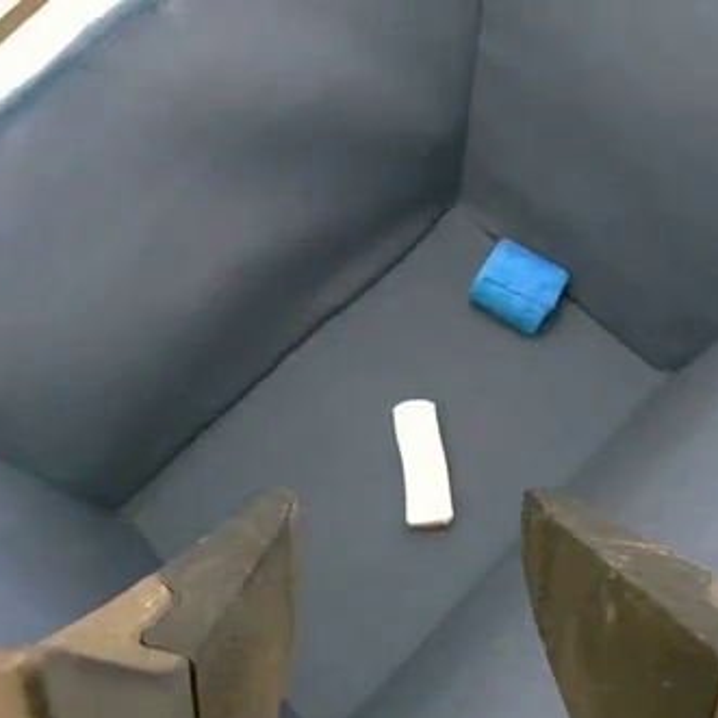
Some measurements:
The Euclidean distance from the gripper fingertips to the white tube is 33.8 cm.
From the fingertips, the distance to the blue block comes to 38.4 cm.
